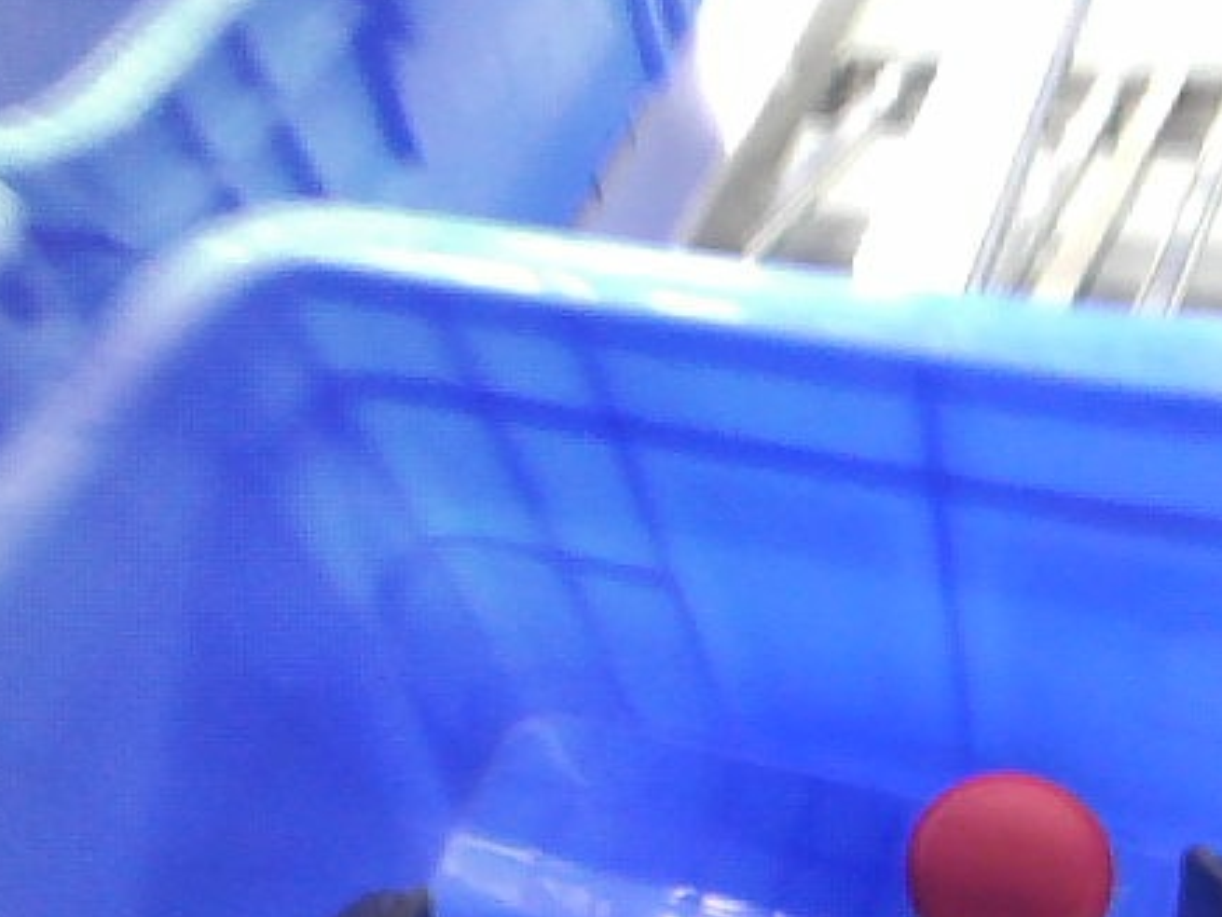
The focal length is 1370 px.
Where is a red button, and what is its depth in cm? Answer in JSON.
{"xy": [1013, 868], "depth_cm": 24.7}
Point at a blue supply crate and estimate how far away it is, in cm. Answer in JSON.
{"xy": [571, 582], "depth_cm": 30.9}
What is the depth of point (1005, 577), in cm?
25.1
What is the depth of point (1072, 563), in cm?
24.2
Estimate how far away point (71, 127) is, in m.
0.284
